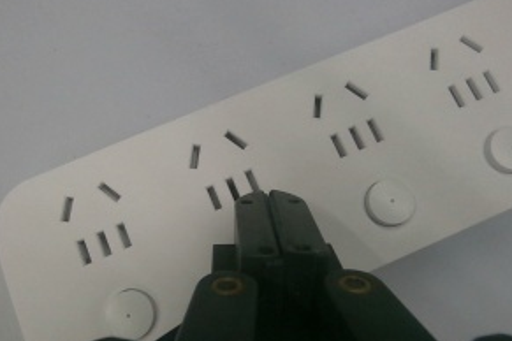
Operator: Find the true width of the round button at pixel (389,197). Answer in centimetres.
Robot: That'd be about 1.4 centimetres.
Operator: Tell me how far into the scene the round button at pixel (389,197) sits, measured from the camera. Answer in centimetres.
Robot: 11.6 centimetres.
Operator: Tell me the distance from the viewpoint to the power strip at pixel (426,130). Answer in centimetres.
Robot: The power strip at pixel (426,130) sits about 12.0 centimetres away.
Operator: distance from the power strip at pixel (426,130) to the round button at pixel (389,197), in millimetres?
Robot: Close to 26 millimetres.
